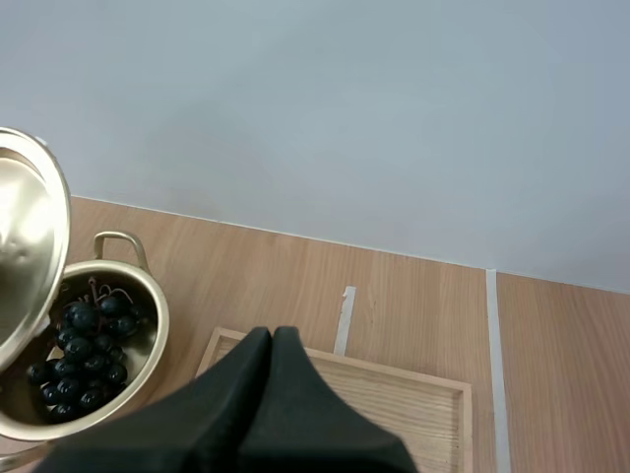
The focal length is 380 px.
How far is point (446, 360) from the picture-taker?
398mm

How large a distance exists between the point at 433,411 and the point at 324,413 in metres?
0.343

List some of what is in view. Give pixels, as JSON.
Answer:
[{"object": "pot", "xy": [150, 340]}]

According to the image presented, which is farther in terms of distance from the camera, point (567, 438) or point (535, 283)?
point (535, 283)

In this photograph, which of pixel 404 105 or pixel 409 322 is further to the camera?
pixel 409 322

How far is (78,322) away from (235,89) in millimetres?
265

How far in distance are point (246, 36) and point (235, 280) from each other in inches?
10.43

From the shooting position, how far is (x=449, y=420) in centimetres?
35.6

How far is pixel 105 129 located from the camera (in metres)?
0.413

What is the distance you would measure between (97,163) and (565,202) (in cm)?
51.7

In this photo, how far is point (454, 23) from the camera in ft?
0.842

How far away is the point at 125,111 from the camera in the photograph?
0.386m

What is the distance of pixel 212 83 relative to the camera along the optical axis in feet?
1.103

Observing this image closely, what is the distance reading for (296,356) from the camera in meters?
0.096

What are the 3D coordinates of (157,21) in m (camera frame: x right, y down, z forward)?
(-0.127, -0.174, 0.300)

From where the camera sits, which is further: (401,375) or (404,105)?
(401,375)

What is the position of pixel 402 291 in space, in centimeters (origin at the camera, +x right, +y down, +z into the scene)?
(9.9, 5.9, 44.7)

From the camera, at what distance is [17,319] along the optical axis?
215 millimetres
